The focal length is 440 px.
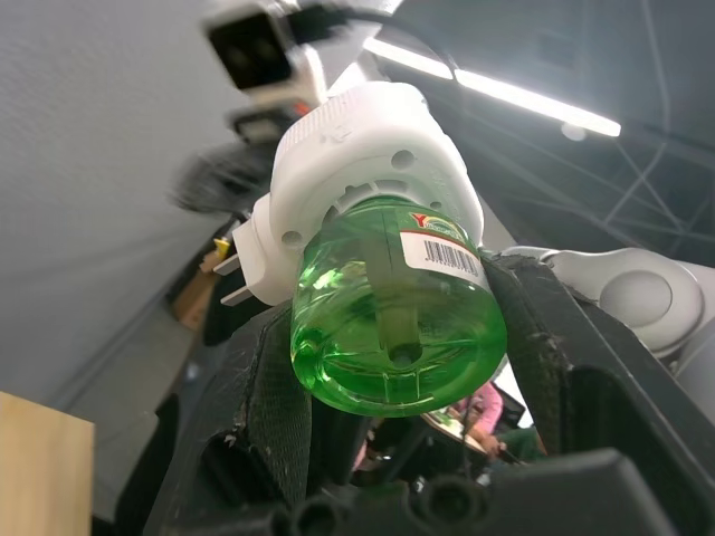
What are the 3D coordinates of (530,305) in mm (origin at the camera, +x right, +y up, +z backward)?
(29, -7, -74)

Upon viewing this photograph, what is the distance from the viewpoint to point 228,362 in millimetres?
79

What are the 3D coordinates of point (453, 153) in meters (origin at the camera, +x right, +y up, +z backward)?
(0.025, 0.029, -0.114)

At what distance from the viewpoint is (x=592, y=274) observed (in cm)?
29.7

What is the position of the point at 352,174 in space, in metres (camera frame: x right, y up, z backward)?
(-0.002, 0.022, -0.109)

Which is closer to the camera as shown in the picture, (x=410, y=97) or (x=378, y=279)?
(x=378, y=279)

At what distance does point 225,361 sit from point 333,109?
74mm

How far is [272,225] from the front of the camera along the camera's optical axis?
4.56 inches

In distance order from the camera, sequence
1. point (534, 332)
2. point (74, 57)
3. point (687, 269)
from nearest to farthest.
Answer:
point (534, 332) < point (687, 269) < point (74, 57)

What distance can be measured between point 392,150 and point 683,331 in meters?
0.247

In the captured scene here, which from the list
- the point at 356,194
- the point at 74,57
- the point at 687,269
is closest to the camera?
the point at 356,194

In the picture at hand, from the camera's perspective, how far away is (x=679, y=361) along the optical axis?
25.8 cm

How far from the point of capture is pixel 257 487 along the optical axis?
6.7cm

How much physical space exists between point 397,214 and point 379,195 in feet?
0.060

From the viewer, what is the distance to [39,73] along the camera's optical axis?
17.80 inches

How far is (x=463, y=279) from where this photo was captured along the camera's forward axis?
7.9 cm

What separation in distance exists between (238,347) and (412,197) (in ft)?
0.186

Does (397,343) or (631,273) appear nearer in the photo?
(397,343)

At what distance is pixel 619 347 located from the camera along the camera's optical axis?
0.065 m

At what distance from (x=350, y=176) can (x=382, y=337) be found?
1.77 inches

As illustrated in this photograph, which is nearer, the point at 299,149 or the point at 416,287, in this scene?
the point at 416,287

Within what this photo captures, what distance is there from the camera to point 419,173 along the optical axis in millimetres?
111

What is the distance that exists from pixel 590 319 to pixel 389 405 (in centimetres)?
4.4
